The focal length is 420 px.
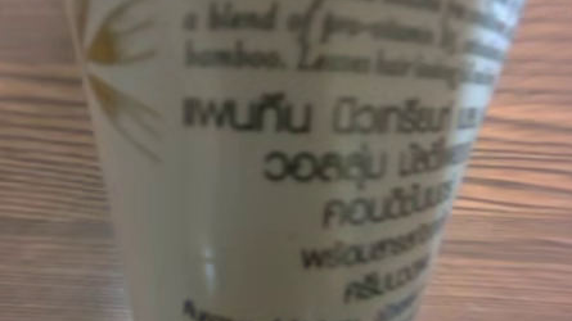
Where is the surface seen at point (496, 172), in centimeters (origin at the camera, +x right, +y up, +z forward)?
(9.9, -0.6, 20.6)

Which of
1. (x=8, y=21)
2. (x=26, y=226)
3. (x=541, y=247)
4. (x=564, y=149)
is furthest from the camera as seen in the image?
(x=541, y=247)

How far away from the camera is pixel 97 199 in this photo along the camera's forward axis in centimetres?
18.3

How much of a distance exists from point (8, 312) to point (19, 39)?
0.140 m

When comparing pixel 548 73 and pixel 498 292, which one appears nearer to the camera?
pixel 548 73

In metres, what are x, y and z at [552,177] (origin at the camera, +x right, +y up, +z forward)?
(0.127, -0.008, 0.211)

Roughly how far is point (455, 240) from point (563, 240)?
0.059 meters

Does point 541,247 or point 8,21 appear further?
point 541,247

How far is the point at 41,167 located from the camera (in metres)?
0.174

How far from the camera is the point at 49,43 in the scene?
0.509ft

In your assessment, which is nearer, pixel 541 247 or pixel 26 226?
pixel 26 226

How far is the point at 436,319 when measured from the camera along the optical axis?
0.238 metres

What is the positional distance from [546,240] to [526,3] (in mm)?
122

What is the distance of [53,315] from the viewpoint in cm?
20.4

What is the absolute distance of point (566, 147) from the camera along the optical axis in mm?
205

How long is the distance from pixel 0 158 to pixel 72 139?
1.32 inches

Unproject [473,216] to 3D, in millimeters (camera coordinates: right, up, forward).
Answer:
(92, -28, 214)

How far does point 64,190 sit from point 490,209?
0.665 feet

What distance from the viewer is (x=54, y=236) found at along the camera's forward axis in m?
0.187

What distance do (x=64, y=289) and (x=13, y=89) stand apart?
4.02 inches

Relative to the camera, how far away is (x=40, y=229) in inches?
7.26

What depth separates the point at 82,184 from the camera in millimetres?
179

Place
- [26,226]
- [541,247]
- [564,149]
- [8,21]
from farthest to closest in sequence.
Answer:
[541,247]
[564,149]
[26,226]
[8,21]
